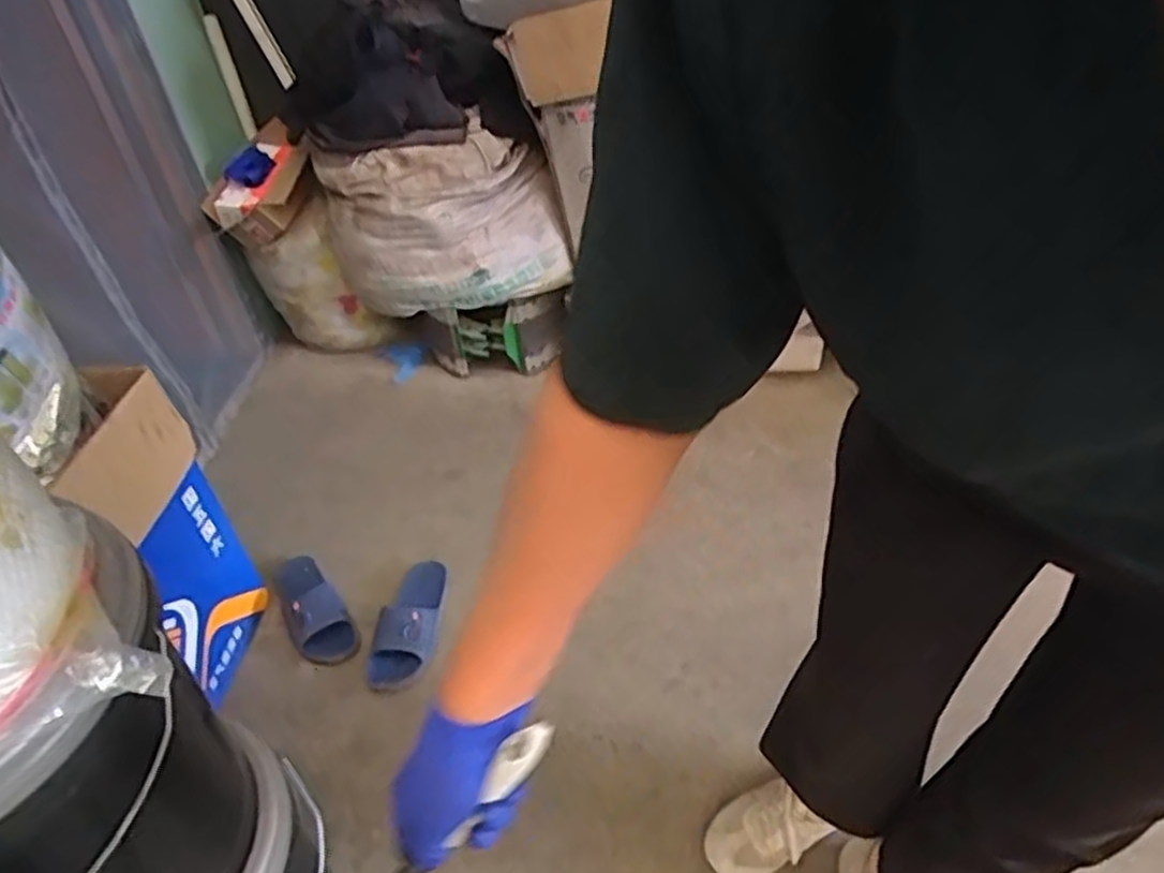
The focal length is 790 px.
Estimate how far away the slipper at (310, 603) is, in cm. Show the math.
Edges: (288, 559), (338, 664)
Actual size across the line of sight ≈ 20.7 cm
Size in the image = √((338 - 288)² + (664 - 559)²) = 116 px
Depth = focal length × actual size / size in the image = 790 × 20.7 / 116 = 141.0 cm
